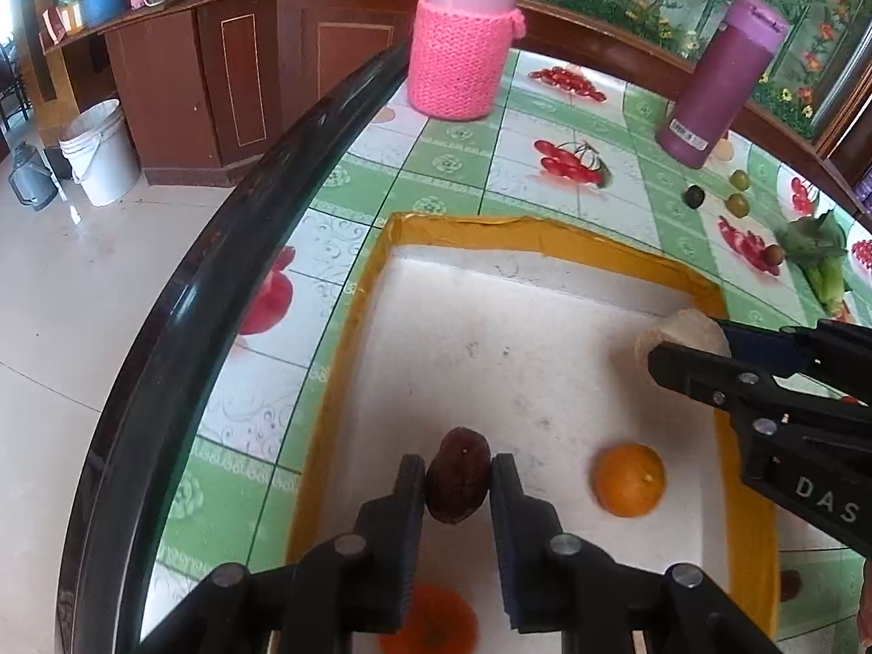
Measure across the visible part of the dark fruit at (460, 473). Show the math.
Actual span ~ 2.9 cm
Endpoints: (439, 519), (479, 434)
Apparent span = sqrt((479 - 439)**2 + (519 - 434)**2) = 94 px
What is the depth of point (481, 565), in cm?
14.7
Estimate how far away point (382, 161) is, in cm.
24.9
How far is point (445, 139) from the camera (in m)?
0.276
